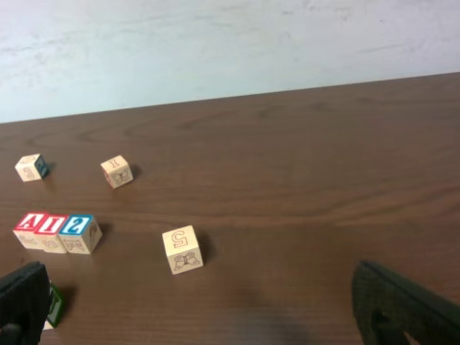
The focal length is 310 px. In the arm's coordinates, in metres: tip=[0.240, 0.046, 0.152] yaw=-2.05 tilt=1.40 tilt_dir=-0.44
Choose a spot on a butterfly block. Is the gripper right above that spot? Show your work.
Butterfly block: pixel (116, 168)
Where the gripper would land: below the image
Error right in the image: about -0.133 m
Error up in the image: about 0.282 m
Image right, in the arm's axes = (cos(yaw), sin(yaw)) = (cos(-2.05), sin(-2.05)) = (-0.461, -0.887)
Image up, in the arm's axes = (-sin(yaw), cos(yaw)) = (0.887, -0.461)
Move = error right * image right + error up * image up = -0.133 * (-0.461, -0.887) + 0.282 * (0.887, -0.461) = (0.311, -0.012) m
New position = tip + move = (0.240, 0.046) + (0.311, -0.012) = (0.551, 0.034) m
Distance to move = sqrt(0.311^2 + (-0.012)^2) = 0.311 m
Lined up (within 0.02 m)? 0.311 >= 0.02, so no
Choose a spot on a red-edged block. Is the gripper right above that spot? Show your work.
Red-edged block: pixel (46, 234)
Where the gripper would land: below the image
Error right in the image: about -0.187 m
Error up in the image: about 0.172 m
Image right, in the arm's axes = (cos(yaw), sin(yaw)) = (cos(-2.05), sin(-2.05)) = (-0.461, -0.887)
Image up, in the arm's axes = (-sin(yaw), cos(yaw)) = (0.887, -0.461)
Move = error right * image right + error up * image up = -0.187 * (-0.461, -0.887) + 0.172 * (0.887, -0.461) = (0.239, 0.087) m
New position = tip + move = (0.240, 0.046) + (0.239, 0.087) = (0.479, 0.133) m
Distance to move = sqrt(0.239^2 + 0.087^2) = 0.254 m
Lined up (within 0.02 m)? 0.254 >= 0.02, so no
